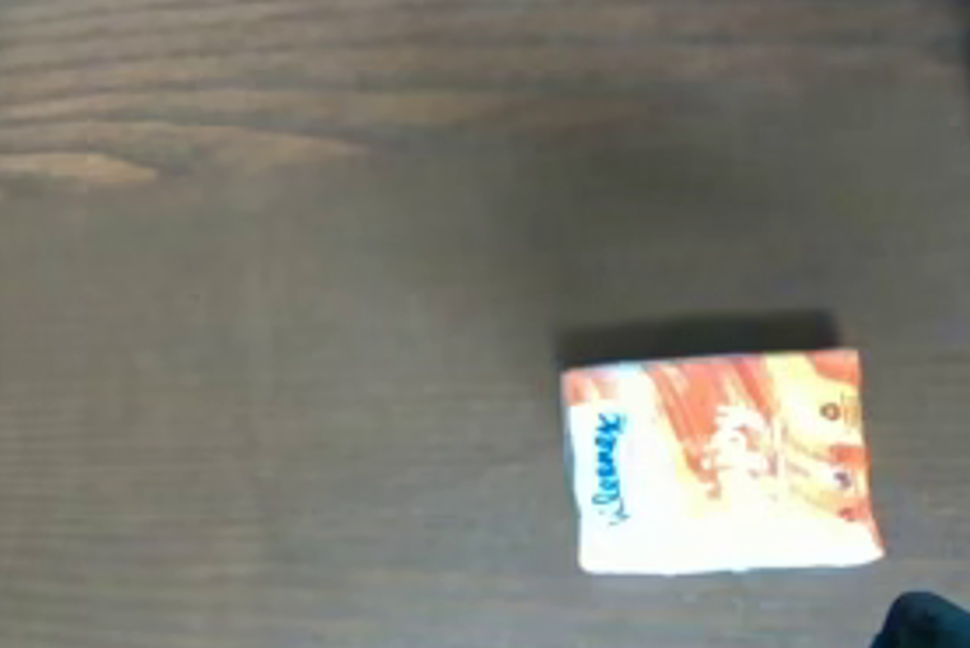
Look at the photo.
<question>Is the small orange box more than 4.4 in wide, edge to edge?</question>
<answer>No.</answer>
